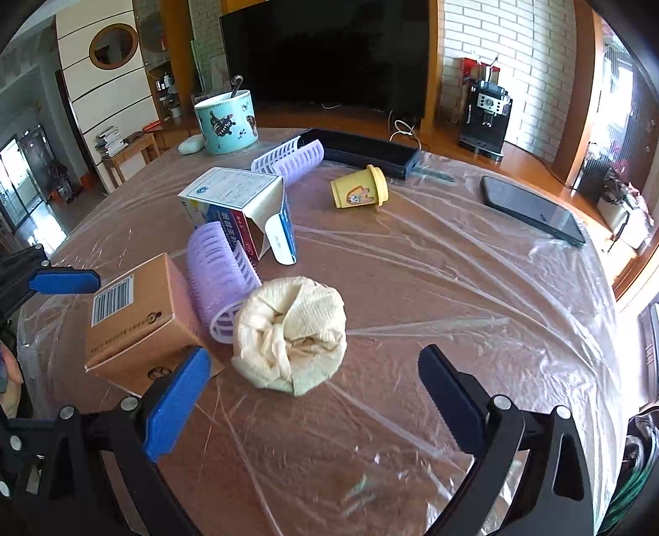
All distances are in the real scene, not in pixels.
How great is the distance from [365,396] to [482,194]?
0.233 m

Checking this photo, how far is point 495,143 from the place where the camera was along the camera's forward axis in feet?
2.949

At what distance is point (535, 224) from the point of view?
0.199m

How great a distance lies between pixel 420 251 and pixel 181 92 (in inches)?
99.50

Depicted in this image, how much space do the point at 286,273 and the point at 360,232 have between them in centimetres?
6.5

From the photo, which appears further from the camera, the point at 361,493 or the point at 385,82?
the point at 385,82

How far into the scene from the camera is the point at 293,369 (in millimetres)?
103

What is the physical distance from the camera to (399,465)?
9.1 cm

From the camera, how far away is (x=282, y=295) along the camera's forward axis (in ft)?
0.371

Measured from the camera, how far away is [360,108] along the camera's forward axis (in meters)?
1.277

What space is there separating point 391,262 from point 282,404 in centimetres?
11.3

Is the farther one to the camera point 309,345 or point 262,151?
point 262,151

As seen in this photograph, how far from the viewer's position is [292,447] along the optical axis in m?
0.100

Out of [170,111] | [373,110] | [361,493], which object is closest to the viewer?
[361,493]

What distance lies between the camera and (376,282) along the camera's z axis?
0.162 m

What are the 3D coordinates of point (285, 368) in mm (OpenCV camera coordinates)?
(-18, 42, 101)

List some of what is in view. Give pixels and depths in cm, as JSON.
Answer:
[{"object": "crumpled beige paper ball", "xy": [291, 332], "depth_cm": 10.9}, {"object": "small yellow cup", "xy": [360, 192], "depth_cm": 19.9}, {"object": "round table", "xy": [455, 290], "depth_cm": 15.5}, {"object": "purple hair roller", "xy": [222, 278], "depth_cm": 12.0}, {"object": "black tray", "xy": [358, 154], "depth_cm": 25.8}, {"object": "dark phone", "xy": [532, 208], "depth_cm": 21.3}]

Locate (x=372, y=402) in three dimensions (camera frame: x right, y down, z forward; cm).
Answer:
(2.2, 6.6, 11.4)
